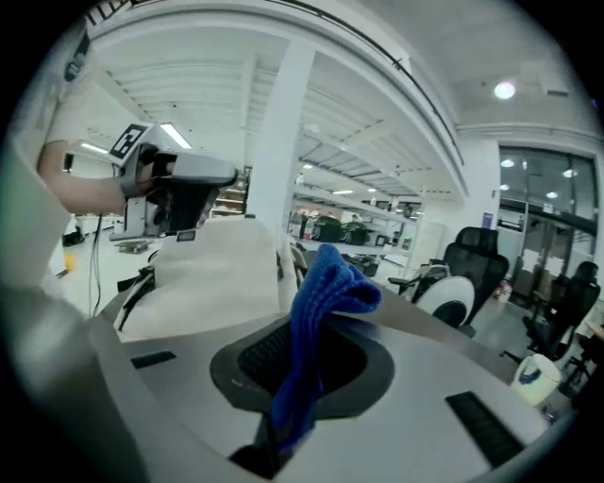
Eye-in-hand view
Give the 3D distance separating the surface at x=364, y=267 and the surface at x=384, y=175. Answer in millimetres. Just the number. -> 1111
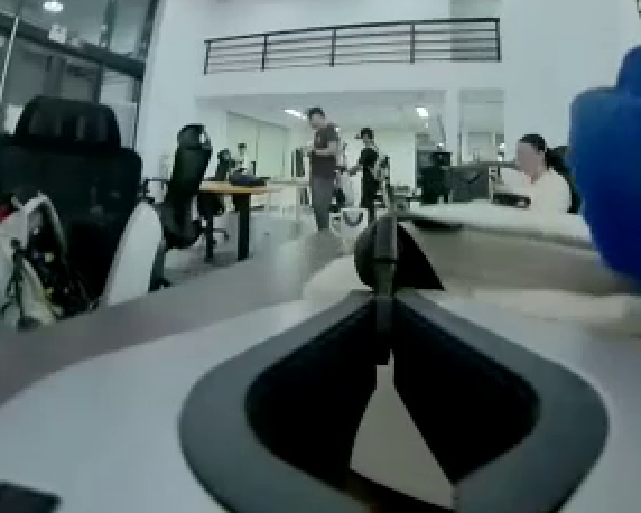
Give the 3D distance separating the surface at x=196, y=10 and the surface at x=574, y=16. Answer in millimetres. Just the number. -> 6955
